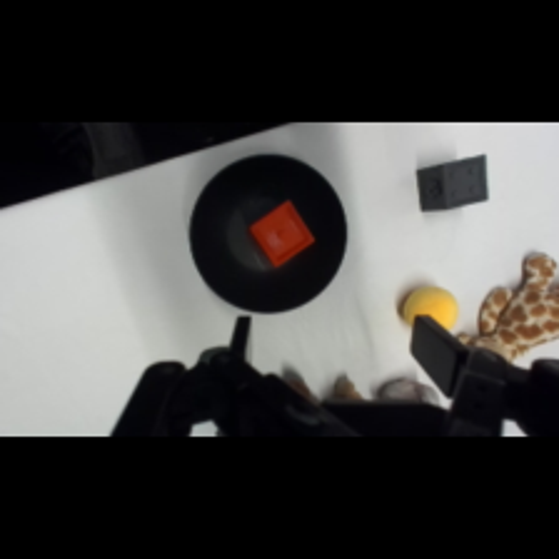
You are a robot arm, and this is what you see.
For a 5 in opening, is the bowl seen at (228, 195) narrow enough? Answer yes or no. No.
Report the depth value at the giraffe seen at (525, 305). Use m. I'd say 0.424 m.
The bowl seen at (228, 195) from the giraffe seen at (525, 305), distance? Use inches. I'd say 17.1 in.
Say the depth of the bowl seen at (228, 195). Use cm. It's about 36.5 cm away.
